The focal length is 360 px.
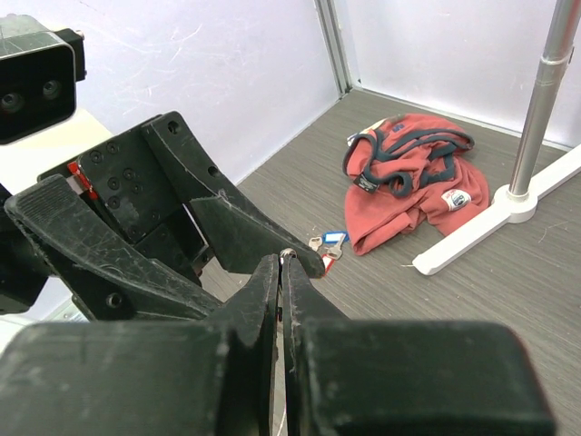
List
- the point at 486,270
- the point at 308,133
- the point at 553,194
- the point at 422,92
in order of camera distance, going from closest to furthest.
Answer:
1. the point at 486,270
2. the point at 553,194
3. the point at 422,92
4. the point at 308,133

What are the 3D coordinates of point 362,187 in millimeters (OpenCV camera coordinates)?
(128, -57, 594)

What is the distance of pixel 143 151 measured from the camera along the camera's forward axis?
189mm

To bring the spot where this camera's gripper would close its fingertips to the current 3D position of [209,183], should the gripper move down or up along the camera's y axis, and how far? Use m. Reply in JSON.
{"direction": "up", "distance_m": 0.039}

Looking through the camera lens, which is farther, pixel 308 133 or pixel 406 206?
pixel 308 133

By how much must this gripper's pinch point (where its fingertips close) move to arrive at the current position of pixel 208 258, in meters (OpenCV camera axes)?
(-0.048, 0.006, 0.082)

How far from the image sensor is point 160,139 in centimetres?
18.4

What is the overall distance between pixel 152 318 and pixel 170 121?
102mm

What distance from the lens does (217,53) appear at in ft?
2.344

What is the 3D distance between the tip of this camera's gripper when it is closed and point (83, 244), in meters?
0.080

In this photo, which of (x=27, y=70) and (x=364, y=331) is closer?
(x=364, y=331)

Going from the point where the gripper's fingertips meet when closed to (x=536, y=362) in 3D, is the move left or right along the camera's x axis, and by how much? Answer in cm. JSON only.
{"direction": "right", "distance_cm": 2.5}

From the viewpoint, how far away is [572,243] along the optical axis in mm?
491

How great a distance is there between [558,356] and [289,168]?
1.854ft

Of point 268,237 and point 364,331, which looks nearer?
point 364,331

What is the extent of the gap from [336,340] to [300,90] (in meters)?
0.906

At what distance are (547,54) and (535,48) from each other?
0.804 feet

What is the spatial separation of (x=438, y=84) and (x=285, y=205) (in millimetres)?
402

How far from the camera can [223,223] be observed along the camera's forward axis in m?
0.195

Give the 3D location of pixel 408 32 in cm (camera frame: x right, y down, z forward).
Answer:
(24.2, -37.5, 69.9)

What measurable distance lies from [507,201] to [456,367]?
591mm

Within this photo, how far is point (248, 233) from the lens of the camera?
7.50 inches

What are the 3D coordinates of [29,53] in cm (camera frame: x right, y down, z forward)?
(-10.2, -6.7, 14.1)

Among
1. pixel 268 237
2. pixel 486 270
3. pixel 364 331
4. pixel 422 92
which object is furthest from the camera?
pixel 422 92

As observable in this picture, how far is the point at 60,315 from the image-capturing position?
725 mm

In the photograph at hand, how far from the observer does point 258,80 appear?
798mm

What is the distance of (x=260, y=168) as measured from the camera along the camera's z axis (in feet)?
2.720
